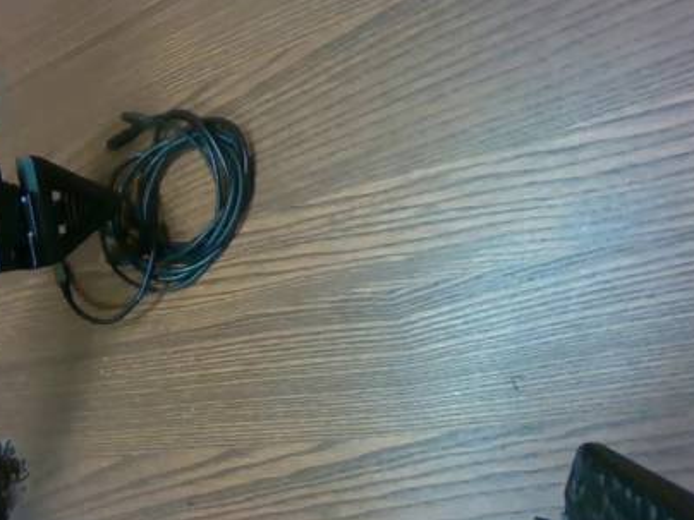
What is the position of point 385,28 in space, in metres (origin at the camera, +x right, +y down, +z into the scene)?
(0.026, -0.160, 0.389)

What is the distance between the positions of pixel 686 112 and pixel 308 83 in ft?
0.771

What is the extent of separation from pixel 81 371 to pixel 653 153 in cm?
44.6

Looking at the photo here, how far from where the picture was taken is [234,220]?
407mm

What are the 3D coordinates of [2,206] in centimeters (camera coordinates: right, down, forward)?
(-20.6, -3.2, 31.5)

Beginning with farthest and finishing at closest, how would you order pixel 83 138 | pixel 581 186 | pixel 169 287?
pixel 83 138 > pixel 169 287 > pixel 581 186

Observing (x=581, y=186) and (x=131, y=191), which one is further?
(x=131, y=191)

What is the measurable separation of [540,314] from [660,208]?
0.084m

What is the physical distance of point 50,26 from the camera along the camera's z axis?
0.528m

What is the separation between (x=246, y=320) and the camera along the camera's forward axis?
40.3 centimetres

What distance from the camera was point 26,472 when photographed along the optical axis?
471 millimetres

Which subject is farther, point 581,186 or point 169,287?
point 169,287

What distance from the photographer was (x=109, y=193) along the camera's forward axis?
390 mm

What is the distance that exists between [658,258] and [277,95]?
0.271m

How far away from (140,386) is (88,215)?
14.7 centimetres

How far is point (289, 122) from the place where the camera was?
1.341 ft

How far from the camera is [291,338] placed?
1.273 feet

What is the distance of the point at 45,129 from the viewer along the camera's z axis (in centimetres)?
51.3

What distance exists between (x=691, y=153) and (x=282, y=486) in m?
0.317

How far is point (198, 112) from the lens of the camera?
1.453 feet

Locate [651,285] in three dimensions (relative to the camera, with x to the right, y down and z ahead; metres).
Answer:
(0.162, 0.014, 0.311)

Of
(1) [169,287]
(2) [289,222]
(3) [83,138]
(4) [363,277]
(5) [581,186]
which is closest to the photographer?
(5) [581,186]

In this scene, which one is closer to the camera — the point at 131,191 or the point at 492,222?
the point at 492,222
